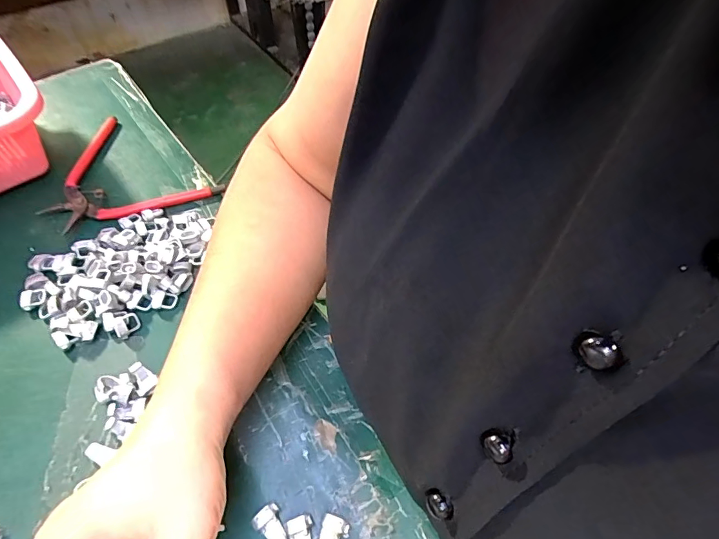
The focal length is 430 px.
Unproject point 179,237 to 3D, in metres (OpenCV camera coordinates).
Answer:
(-0.144, -0.026, 0.346)

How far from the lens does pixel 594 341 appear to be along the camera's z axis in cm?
11.6

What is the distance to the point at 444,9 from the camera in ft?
0.531

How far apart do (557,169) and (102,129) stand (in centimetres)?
44.6

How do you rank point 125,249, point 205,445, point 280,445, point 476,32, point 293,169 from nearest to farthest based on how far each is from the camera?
point 476,32, point 205,445, point 280,445, point 293,169, point 125,249

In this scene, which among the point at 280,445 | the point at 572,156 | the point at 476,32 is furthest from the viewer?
the point at 280,445

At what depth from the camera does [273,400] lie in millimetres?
282

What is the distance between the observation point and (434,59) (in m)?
0.169

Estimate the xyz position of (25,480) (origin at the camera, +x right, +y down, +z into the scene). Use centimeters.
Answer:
(-19.8, 12.5, 25.5)

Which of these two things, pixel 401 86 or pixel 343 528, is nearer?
pixel 401 86

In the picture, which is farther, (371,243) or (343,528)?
(343,528)

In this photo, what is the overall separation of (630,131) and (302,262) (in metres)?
0.200

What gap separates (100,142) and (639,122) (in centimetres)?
45.3

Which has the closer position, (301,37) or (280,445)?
(280,445)

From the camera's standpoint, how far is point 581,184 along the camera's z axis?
0.132m

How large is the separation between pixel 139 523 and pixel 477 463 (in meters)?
0.138

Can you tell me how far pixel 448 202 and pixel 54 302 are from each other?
11.95 inches

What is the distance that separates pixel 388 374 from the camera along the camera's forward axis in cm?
18.2

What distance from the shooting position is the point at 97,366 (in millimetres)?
296

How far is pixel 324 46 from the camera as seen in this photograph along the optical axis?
27.6 centimetres

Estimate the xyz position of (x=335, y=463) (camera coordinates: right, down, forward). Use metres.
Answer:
(-0.014, 0.118, 0.261)

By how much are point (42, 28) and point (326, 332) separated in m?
1.751

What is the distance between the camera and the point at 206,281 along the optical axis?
269mm
